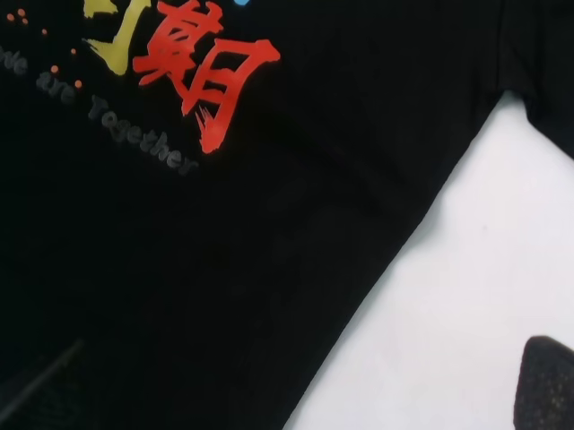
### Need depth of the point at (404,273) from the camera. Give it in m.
Approximately 0.297 m

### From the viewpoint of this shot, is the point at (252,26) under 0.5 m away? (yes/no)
Yes

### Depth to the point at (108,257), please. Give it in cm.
Approximately 30.5 cm

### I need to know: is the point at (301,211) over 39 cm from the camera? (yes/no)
No

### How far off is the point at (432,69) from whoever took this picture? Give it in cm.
Approximately 29.2 cm

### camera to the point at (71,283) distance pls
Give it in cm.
Approximately 30.7 cm

